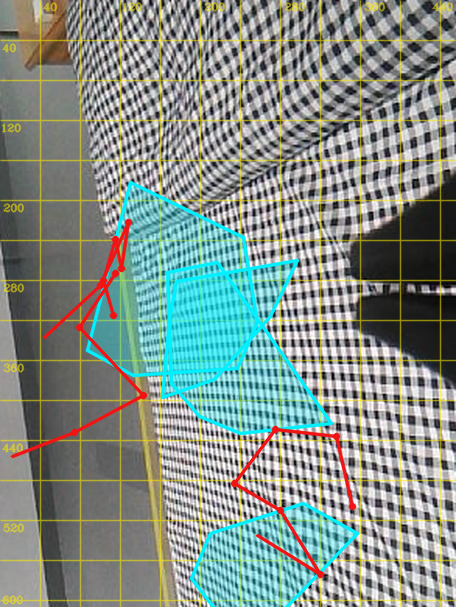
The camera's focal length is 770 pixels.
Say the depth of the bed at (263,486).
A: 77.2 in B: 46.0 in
B
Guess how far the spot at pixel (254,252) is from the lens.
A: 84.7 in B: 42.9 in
B
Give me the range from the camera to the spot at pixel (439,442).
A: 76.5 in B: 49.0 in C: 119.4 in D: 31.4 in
D
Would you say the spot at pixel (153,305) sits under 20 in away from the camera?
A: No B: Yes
A
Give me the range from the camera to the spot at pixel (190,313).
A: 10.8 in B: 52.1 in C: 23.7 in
B
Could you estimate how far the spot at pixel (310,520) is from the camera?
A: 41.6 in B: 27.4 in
A
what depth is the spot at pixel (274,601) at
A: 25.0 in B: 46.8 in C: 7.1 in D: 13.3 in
B
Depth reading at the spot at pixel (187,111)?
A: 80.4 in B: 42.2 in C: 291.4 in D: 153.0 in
B
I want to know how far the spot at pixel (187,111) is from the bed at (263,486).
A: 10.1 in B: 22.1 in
B
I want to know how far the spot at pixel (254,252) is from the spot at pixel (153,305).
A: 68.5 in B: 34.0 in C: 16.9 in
C
